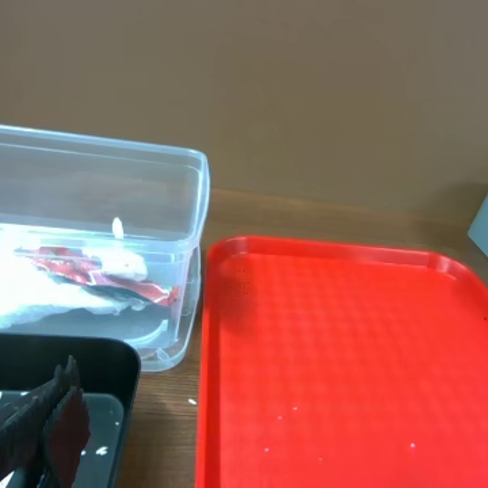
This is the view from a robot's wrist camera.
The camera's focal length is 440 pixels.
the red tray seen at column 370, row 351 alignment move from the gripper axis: right: 62 mm, down: 172 mm
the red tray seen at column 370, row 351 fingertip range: 290 mm
